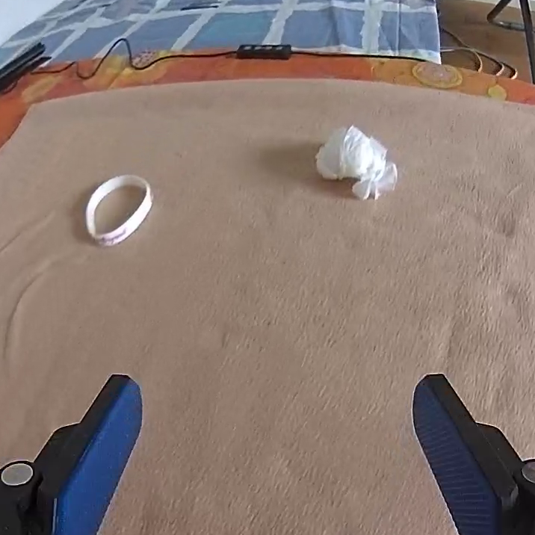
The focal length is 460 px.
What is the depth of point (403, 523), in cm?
19.9
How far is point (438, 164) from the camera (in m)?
0.36
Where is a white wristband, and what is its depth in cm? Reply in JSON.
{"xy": [110, 186], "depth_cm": 37.5}
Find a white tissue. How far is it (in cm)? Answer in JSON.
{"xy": [351, 152], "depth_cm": 32.8}
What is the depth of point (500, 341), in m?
0.26
